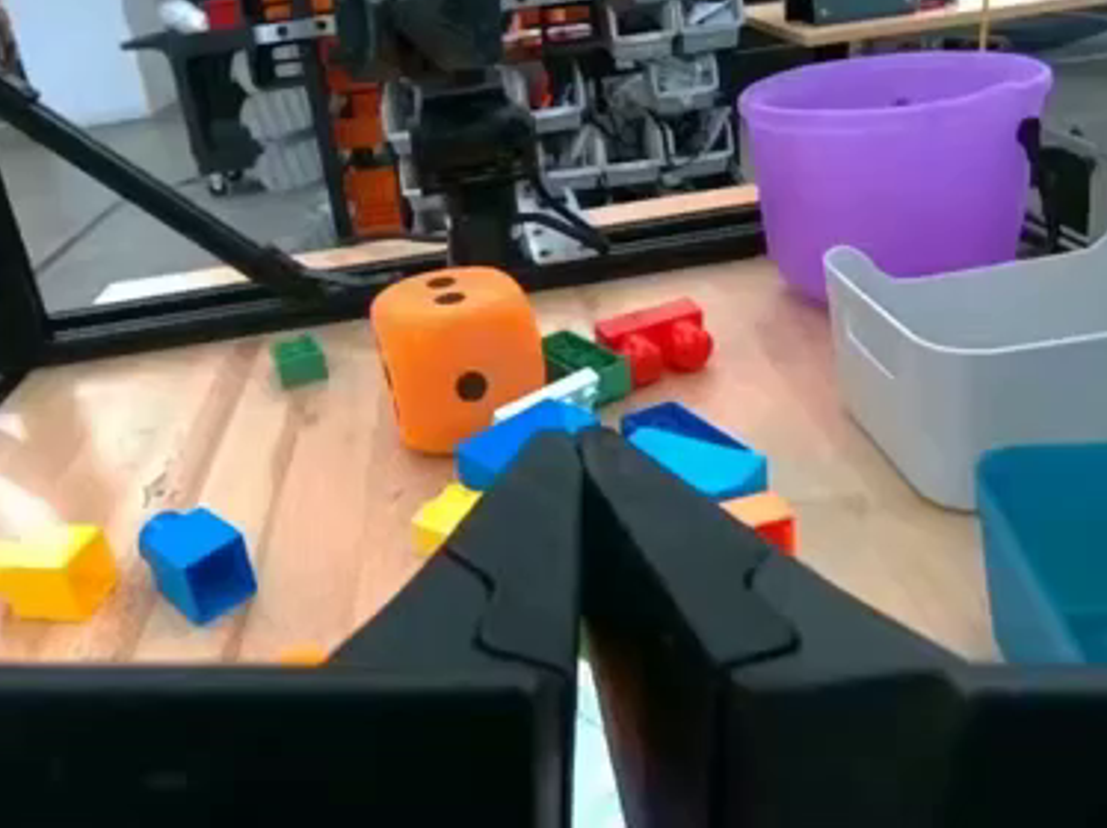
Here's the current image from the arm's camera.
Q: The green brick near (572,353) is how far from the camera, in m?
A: Its depth is about 0.552 metres.
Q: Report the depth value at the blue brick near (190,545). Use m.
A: It's roughly 0.420 metres from the lens.
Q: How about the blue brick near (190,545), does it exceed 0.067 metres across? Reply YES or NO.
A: NO
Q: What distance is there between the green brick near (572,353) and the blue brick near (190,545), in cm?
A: Roughly 23.7 centimetres.
